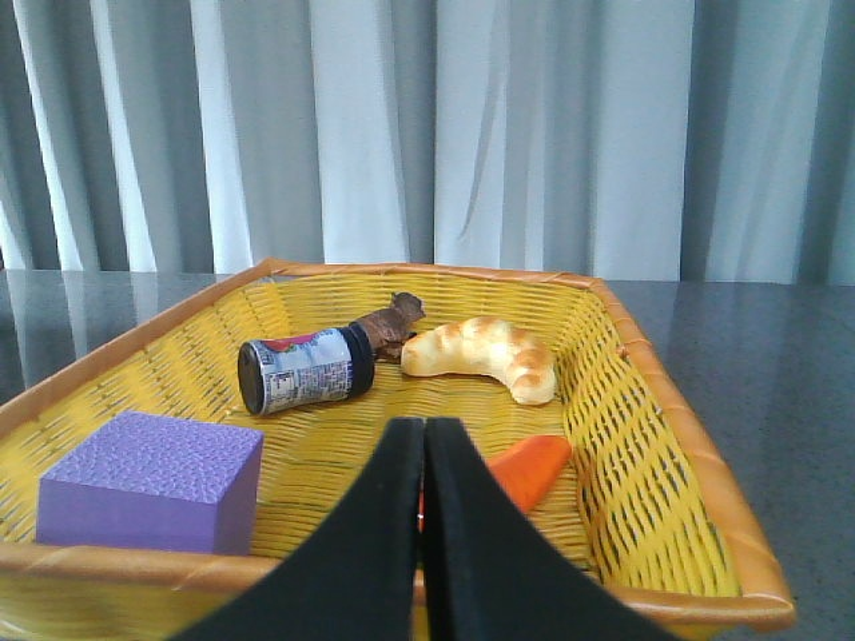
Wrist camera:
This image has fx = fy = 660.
**Would the claim 'the croissant sits to the left of the small bottle located at (322, 366) from the camera's view' be accurate?**
no

**After trading the spots of the croissant and the small bottle located at (322, 366), which way would the croissant have moved in the picture, right or left?**
left

